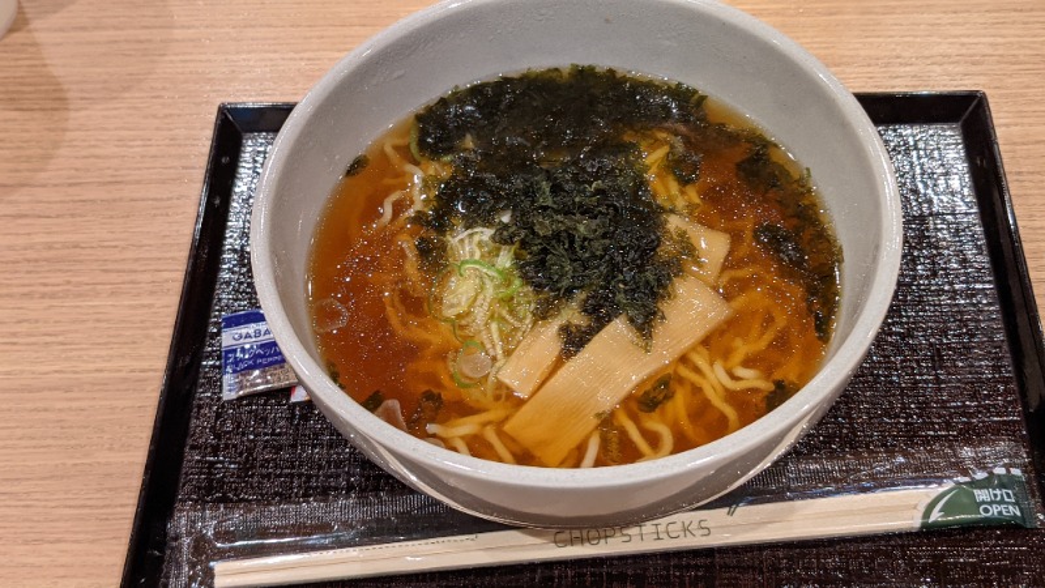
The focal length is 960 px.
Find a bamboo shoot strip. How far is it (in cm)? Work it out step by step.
Location: (610, 371)
Edge pixels: (519, 442), (715, 293)
Size in pixels = sqrt((715 - 519)^2 + (442 - 293)^2) = 246 px
True size: about 7.5 cm
Depth = focal length * true size / size in pixels = 960 * 7.5 / 246 = 29.3 cm
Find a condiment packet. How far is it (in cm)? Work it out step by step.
Location: (251, 357)
Edge pixels: (237, 312), (263, 391)
Size in pixels = sqrt((263 - 237)^2 + (391 - 312)^2) = 83 px
True size: about 2.7 cm
Depth = focal length * true size / size in pixels = 960 * 2.7 / 83 = 31.2 cm
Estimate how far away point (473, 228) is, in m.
0.32
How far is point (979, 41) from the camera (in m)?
0.41
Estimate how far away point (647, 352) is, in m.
0.30
